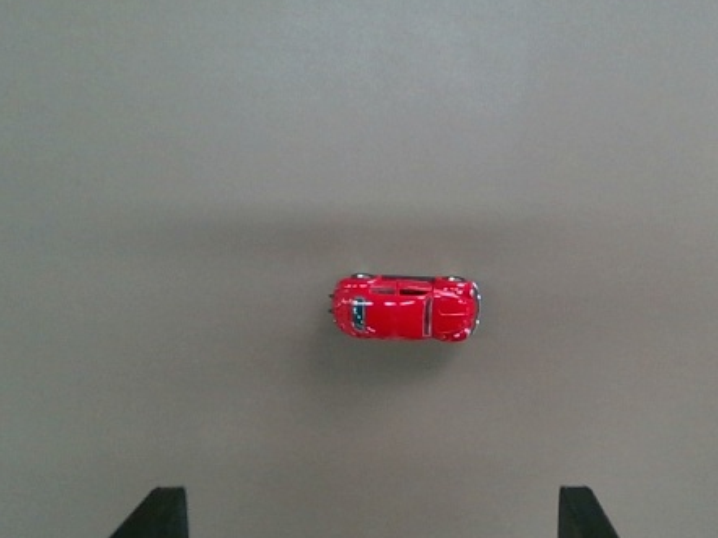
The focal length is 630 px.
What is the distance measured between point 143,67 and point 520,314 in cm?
34.0

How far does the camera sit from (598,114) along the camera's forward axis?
45.1 cm

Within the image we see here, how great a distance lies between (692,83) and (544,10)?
122 millimetres

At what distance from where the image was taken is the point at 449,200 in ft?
1.565

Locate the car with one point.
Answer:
[406, 308]

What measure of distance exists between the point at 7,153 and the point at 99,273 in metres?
0.110

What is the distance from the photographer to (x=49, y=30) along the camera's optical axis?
46.8cm

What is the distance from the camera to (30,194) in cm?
49.7

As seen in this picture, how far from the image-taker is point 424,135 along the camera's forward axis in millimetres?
467

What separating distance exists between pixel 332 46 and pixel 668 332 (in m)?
0.344

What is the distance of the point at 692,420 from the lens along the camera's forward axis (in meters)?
0.504

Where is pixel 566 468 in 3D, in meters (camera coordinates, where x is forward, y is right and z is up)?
(0.523, 0.176, -0.170)

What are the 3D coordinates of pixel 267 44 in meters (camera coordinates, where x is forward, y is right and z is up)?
(0.461, -0.066, 0.162)

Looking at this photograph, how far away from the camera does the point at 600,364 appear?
0.500 m

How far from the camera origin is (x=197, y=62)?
0.467 metres
